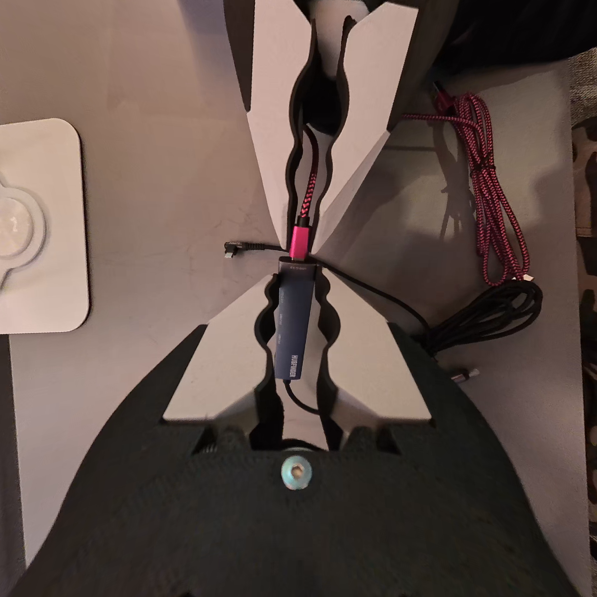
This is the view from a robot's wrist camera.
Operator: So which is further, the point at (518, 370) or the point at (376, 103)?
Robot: The point at (518, 370).
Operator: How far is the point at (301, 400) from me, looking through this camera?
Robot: About 248 mm.
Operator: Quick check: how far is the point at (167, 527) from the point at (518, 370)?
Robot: About 288 mm.
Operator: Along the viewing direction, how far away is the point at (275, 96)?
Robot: About 111 mm.
